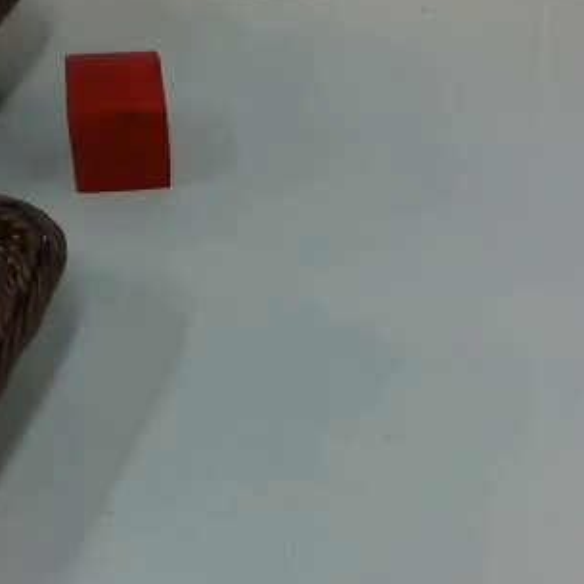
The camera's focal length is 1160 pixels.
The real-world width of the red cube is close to 4.8 cm.
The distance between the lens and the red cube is 57.0 cm.
